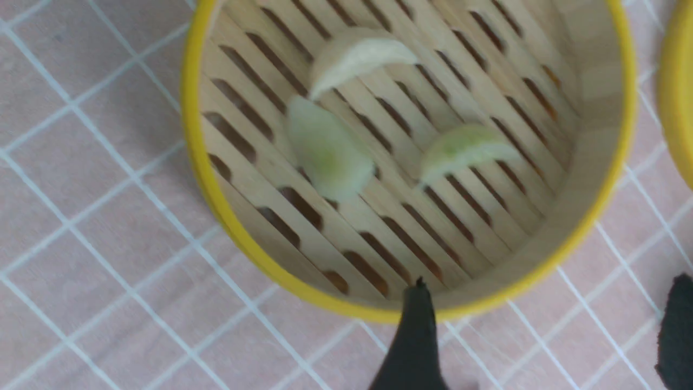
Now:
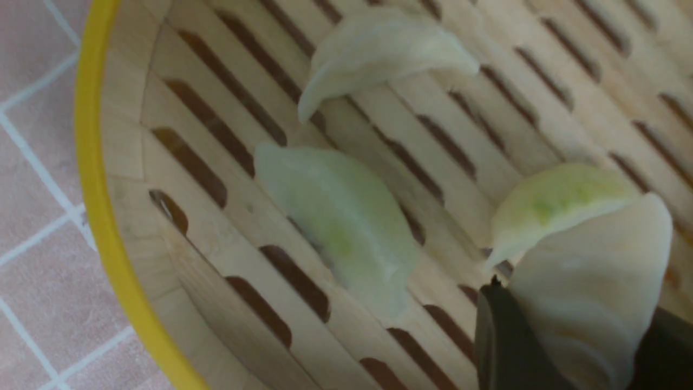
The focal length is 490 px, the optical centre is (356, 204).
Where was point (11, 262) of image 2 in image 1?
[91, 214]
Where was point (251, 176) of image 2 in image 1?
[271, 143]
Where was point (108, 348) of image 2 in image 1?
[170, 272]
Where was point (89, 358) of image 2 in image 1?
[157, 281]
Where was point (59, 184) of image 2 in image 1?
[125, 155]
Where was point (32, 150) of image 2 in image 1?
[102, 130]
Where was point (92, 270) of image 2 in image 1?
[155, 217]
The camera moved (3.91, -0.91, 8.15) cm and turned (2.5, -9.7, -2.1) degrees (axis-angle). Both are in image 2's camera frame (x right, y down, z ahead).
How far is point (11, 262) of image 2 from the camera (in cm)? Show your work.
Same point in image 1: (91, 214)
Lens distortion: small
With the camera's turn undone = (91, 214) rotated by (-2.5, 9.7, 2.1) degrees = (189, 226)
Disparity in x = 189 - 11 = 178 px
Pixels from centre = 189 - 356 = -167 px
Depth = (focal length × move right - pixels from centre × move ahead) / disparity = (490 × 3.91 - (-167) × 8.15) / 178 = (1915.9 - (-1361.05)) / 178 = 3276.95 / 178 = 18.4 cm
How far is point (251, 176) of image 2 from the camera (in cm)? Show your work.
Same point in image 1: (271, 143)
Lens distortion: small
With the camera's turn undone = (271, 143) rotated by (-2.5, 9.7, 2.1) degrees = (357, 164)
Disparity in x = 357 - 251 = 106 px
Pixels from centre = 357 - 356 = 1 px
Depth = (focal length × move right - pixels from centre × move ahead) / disparity = (490 × 3.91 - 1 × 8.15) / 106 = (1915.9 - 8.15) / 106 = 1907.75 / 106 = 18.0 cm
